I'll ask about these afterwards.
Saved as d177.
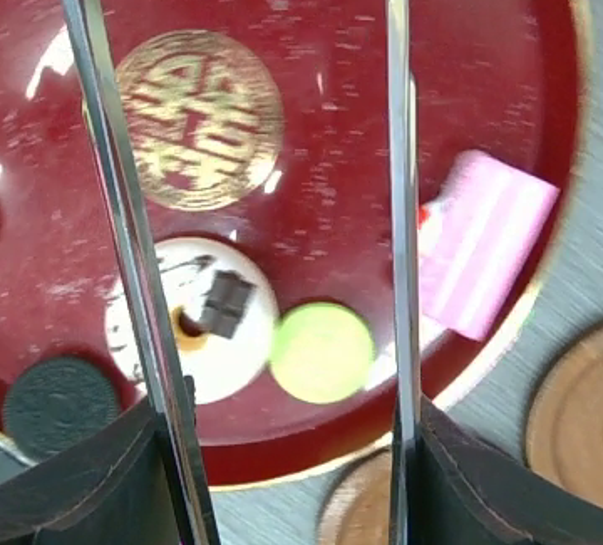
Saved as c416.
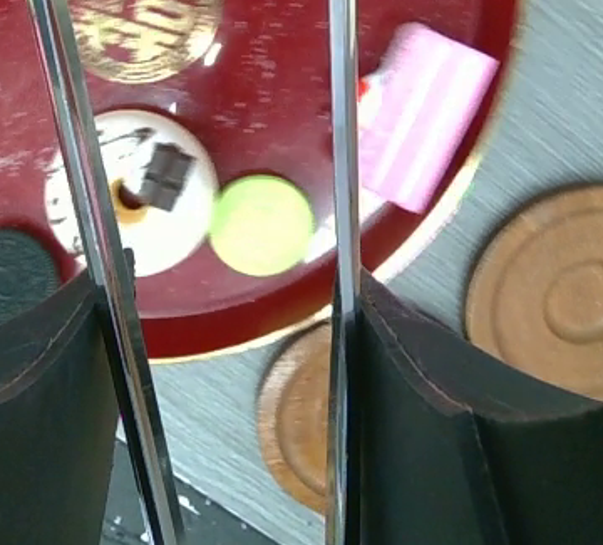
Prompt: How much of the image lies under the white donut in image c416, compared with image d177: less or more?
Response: more

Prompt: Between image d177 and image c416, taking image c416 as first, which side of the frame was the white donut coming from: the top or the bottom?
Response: the top

